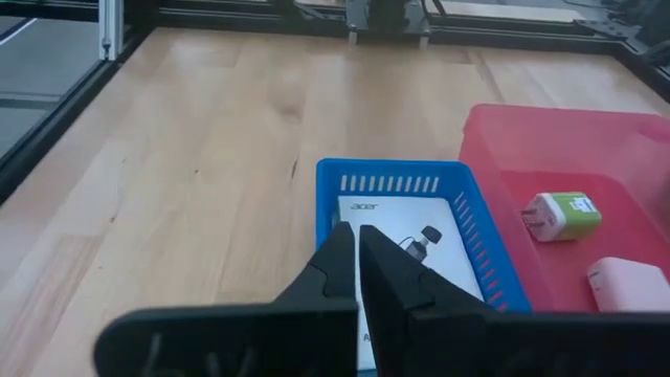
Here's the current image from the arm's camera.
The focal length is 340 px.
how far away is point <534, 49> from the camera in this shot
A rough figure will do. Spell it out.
fifty-three centimetres

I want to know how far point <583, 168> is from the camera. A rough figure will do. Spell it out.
thirty-three centimetres

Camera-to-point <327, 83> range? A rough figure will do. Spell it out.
forty-two centimetres

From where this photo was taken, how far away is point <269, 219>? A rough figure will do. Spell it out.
twenty-eight centimetres

